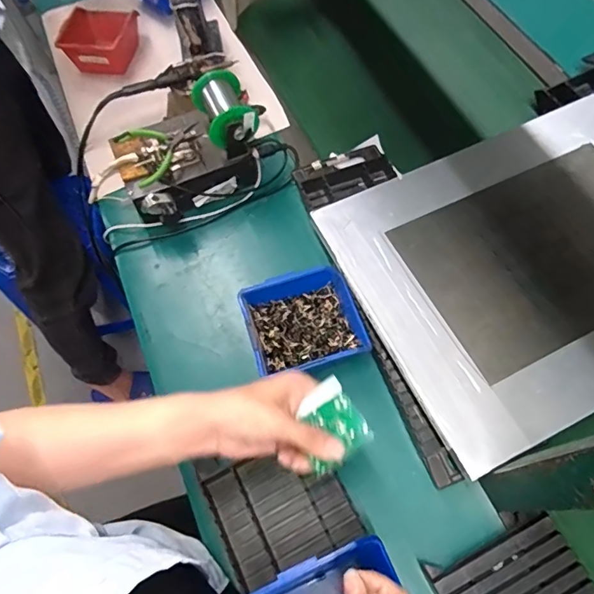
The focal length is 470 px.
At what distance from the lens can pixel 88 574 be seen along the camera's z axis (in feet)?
0.725

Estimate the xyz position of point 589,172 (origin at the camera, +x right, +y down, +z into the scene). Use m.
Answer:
(0.393, -0.167, 0.621)

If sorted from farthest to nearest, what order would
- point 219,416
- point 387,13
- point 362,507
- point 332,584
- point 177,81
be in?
point 387,13
point 177,81
point 362,507
point 332,584
point 219,416

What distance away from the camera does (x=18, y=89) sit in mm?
910

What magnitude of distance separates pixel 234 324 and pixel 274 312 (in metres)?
0.065

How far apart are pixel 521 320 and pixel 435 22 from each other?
0.623 m

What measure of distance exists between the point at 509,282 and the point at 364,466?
28.4 centimetres

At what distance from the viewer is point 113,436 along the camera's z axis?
34.3 centimetres

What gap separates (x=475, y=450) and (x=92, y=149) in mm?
714

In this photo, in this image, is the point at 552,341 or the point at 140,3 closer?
the point at 552,341

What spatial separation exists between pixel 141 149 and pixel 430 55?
21.50 inches

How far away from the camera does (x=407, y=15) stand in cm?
87.8

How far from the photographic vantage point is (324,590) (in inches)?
17.51

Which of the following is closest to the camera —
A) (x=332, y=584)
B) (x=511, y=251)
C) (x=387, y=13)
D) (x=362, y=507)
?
(x=332, y=584)

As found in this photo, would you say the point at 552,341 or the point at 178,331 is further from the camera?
the point at 178,331

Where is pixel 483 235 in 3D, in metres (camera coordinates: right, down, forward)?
(0.237, -0.078, 0.592)

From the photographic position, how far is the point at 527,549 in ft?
1.467

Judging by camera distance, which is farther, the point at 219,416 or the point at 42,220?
the point at 42,220

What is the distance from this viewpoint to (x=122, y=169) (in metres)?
0.646

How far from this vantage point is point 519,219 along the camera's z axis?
0.601 meters

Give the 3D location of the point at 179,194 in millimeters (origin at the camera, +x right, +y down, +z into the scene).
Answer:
(-164, -143, 657)

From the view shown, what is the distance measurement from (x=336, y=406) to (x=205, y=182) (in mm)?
416

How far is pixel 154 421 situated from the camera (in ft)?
1.147
